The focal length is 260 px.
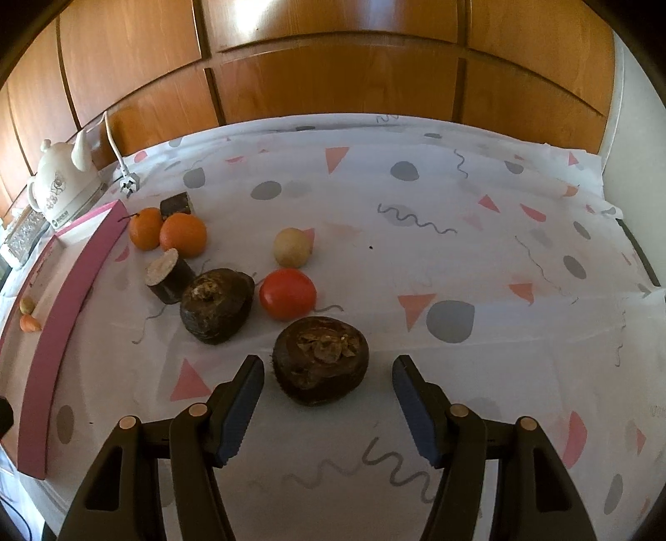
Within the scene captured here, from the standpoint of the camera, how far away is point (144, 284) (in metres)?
0.167

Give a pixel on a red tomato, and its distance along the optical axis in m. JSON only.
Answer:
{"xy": [287, 294], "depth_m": 0.135}

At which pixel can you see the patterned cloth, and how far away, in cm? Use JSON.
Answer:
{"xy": [458, 249], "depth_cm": 17.3}

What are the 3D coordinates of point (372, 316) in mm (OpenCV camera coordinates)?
(25, 14, 143)

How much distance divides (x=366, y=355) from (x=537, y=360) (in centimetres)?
11.0

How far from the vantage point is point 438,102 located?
0.950 ft

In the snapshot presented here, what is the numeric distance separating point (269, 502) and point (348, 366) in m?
0.075

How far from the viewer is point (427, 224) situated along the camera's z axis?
0.191m

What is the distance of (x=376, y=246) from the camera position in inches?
7.03

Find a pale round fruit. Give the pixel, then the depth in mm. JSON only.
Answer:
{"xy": [291, 246], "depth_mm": 162}

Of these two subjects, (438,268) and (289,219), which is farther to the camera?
(289,219)

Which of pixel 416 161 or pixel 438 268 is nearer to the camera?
pixel 438 268

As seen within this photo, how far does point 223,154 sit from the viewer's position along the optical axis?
0.300 metres

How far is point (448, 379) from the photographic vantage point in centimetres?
11.6

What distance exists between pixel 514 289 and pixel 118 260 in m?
0.339

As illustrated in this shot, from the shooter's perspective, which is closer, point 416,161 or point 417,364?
point 417,364

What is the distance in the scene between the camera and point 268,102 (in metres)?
0.314

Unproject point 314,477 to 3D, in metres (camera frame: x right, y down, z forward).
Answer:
(-0.006, 0.083, 0.092)

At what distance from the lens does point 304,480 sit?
0.091 meters

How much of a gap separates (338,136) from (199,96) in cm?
25.6
